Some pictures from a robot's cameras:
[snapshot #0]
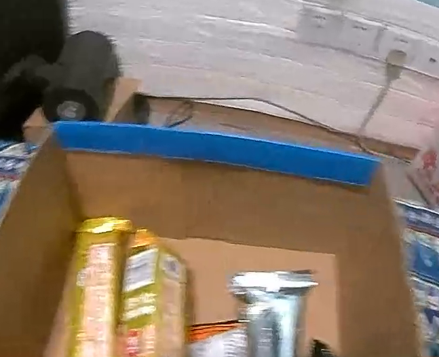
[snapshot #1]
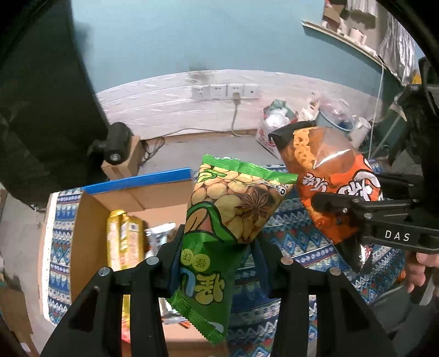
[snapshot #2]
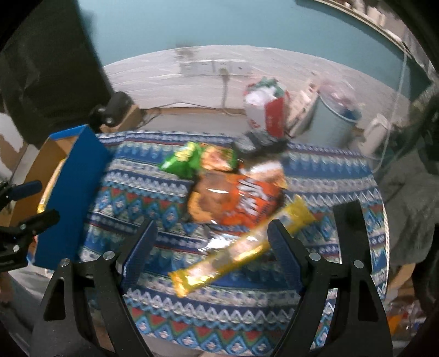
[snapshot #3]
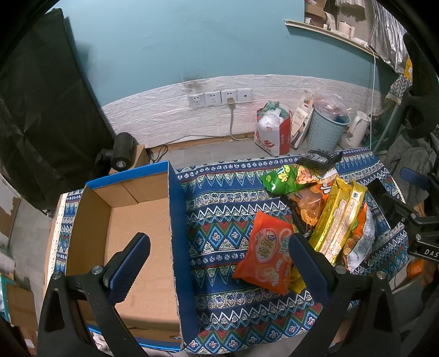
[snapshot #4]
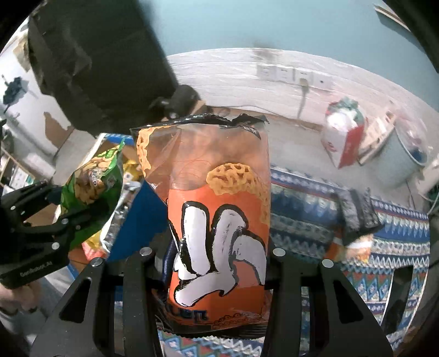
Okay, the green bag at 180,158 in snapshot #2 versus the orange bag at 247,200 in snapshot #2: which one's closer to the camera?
orange bag
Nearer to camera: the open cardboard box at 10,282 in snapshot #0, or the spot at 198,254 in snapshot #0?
open cardboard box at 10,282 in snapshot #0
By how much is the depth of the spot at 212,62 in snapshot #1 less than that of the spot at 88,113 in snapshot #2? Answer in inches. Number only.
4.9
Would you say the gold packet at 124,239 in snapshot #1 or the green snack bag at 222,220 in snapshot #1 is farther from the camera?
gold packet
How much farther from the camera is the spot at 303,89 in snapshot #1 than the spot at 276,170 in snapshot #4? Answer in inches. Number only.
17.1
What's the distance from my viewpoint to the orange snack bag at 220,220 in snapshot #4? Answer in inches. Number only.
2.9
